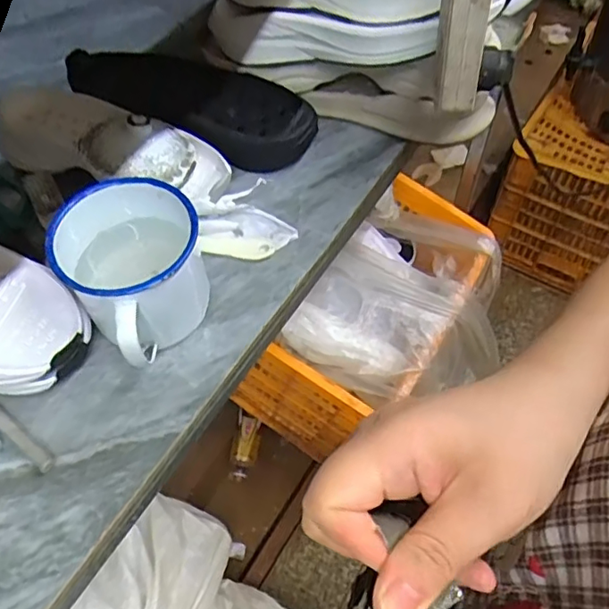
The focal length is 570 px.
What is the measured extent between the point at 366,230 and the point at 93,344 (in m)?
0.76

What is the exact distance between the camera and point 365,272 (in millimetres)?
1010

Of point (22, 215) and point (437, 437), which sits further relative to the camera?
point (22, 215)

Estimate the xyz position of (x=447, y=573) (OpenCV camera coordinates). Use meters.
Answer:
(0.048, 0.090, 0.188)

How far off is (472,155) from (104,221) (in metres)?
0.80

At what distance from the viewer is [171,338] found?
45.0 cm

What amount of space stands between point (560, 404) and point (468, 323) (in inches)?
31.83

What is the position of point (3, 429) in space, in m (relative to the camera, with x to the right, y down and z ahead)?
(-0.222, 0.092, 0.417)

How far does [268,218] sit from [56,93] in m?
0.26

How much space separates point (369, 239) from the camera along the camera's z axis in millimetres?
1144

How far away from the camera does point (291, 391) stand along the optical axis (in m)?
1.02

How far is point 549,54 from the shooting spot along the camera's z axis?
6.792ft

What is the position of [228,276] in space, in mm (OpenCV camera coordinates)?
(-67, -25, 499)

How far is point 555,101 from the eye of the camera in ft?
4.56

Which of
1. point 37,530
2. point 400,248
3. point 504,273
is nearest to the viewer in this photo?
point 37,530

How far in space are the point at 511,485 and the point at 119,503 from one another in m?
0.30

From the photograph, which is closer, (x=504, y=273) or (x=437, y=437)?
(x=437, y=437)

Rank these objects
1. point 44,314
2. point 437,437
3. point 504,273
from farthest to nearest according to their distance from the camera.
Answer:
point 504,273, point 44,314, point 437,437

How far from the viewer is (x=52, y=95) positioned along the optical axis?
56.9 centimetres

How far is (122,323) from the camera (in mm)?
389

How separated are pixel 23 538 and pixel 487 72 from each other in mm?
484

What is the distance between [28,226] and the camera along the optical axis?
21.10 inches

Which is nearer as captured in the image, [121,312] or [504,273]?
[121,312]
